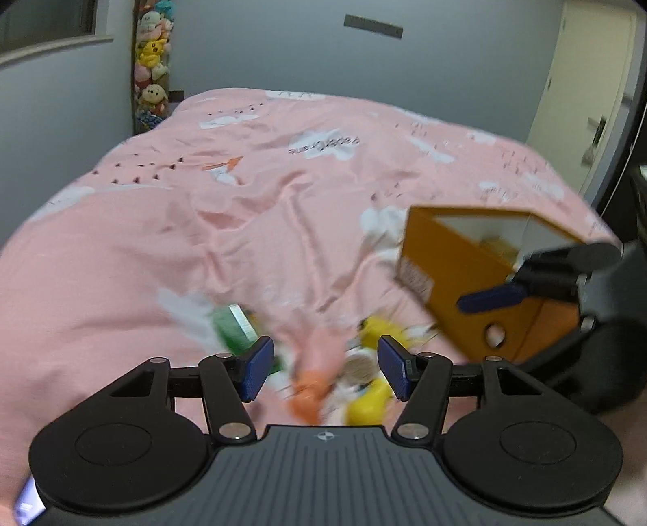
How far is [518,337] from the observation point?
8.87 inches

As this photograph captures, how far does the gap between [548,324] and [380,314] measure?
188 mm

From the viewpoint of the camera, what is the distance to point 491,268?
0.255m

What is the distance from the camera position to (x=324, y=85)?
6.227 feet

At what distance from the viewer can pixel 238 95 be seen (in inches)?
41.42

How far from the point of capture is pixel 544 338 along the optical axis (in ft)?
0.681

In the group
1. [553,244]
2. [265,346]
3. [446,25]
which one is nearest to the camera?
[265,346]

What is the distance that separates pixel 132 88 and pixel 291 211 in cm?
202.9

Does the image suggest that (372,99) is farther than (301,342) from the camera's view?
Yes

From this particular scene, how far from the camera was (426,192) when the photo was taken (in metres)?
0.587

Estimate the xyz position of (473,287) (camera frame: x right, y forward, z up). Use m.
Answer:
(0.151, 0.279, -0.025)

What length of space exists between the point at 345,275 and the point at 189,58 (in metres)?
2.137

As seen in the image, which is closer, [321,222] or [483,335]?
[483,335]

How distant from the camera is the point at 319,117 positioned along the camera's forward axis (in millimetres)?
739

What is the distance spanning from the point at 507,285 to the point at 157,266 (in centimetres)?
28.1

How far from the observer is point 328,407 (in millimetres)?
257

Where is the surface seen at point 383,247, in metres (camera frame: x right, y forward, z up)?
(0.086, 0.427, 0.022)

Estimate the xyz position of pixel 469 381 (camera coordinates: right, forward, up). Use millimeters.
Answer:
(48, 85, -38)

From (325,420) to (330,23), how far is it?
2.240 m

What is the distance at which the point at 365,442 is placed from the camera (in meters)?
0.057

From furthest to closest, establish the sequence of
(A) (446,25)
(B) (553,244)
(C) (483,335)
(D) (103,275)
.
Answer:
(A) (446,25)
(B) (553,244)
(C) (483,335)
(D) (103,275)

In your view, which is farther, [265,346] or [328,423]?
[328,423]

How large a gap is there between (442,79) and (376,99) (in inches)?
22.34
